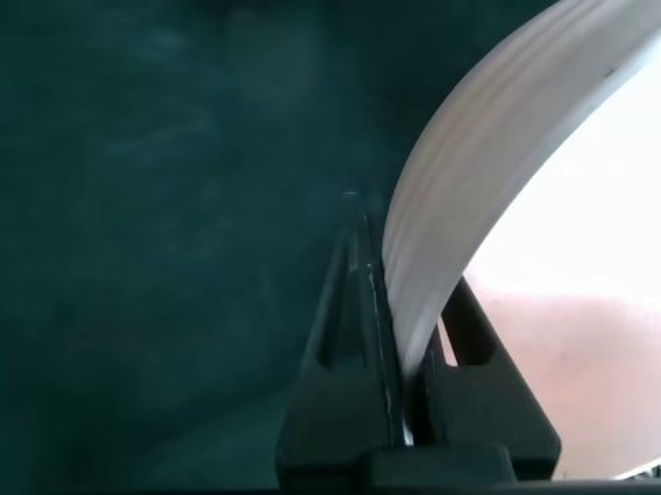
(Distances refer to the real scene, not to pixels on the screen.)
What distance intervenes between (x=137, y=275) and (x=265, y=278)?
0.191 ft

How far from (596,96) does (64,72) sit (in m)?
0.18

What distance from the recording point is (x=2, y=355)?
0.20 meters

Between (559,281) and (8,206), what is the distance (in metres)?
0.21

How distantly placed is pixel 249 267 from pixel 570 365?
144 millimetres

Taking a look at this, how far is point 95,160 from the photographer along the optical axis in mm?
183

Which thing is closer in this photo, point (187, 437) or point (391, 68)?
point (391, 68)

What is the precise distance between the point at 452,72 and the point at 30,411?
255 mm

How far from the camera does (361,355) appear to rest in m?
0.08

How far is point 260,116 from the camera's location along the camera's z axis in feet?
0.63

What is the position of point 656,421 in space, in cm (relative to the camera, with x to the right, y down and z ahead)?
(10.2, 5.5, 13.4)

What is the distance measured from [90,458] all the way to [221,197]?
0.505 ft

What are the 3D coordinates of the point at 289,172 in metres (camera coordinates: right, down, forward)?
(-0.018, -0.034, 0.205)

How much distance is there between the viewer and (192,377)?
0.755 feet

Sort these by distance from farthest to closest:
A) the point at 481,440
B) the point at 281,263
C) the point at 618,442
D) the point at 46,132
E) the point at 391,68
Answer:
the point at 281,263 > the point at 391,68 > the point at 46,132 > the point at 618,442 > the point at 481,440

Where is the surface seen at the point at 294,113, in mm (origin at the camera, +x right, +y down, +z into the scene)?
(-16, -59, 195)

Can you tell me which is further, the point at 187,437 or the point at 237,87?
the point at 187,437

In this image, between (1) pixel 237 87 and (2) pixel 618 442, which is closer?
(2) pixel 618 442

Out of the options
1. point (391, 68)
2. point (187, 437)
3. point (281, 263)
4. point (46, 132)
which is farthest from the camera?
point (187, 437)

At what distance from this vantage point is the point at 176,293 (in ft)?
0.70

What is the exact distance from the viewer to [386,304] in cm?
8.7

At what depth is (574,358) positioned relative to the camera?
0.15 meters

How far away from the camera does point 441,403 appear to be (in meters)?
0.07
